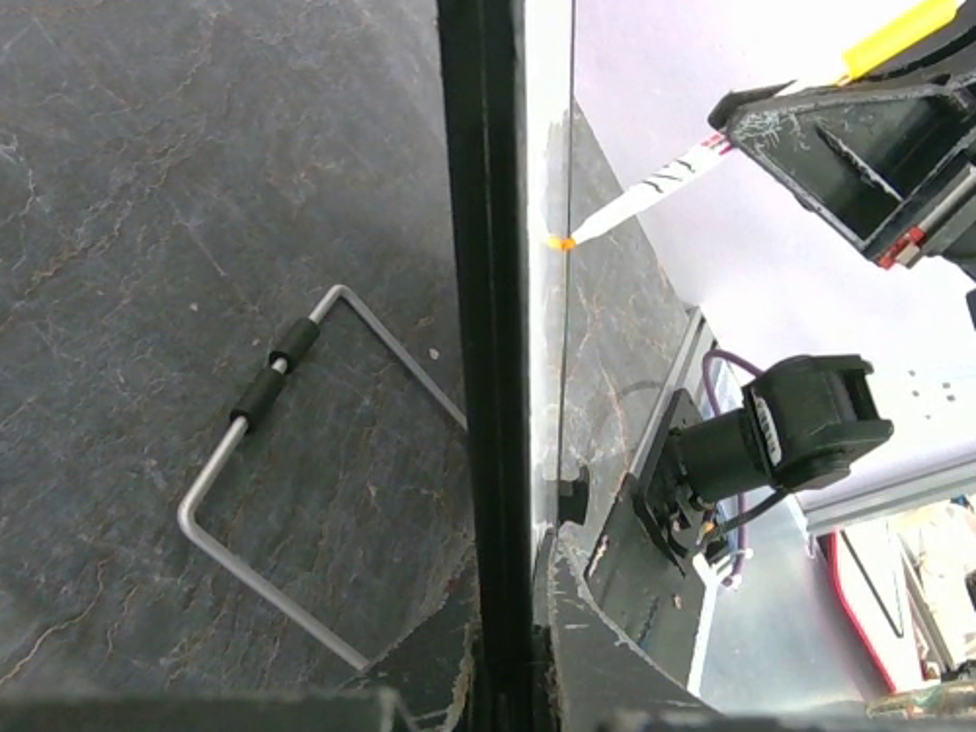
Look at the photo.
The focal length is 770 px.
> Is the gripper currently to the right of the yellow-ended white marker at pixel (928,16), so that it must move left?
No.
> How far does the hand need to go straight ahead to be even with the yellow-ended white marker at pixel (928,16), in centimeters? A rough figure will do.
23
